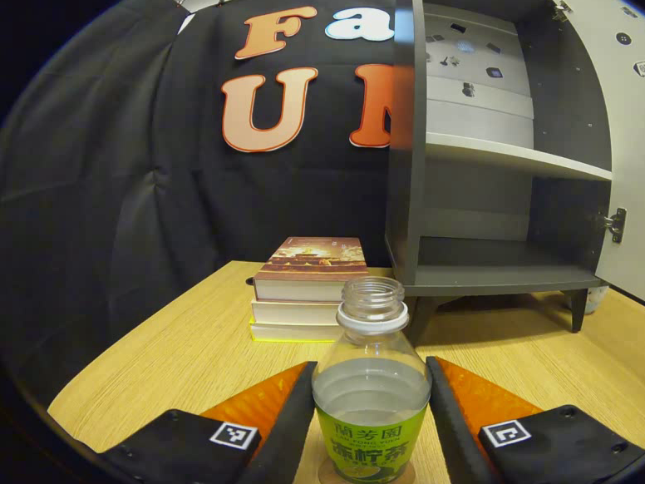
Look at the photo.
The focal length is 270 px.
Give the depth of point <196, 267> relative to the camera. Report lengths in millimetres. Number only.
918
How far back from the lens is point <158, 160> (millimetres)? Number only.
759
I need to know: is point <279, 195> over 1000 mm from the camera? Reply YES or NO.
NO
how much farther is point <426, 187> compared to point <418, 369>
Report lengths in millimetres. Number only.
441
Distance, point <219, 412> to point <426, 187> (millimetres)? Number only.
582
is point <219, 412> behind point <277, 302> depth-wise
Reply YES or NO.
NO
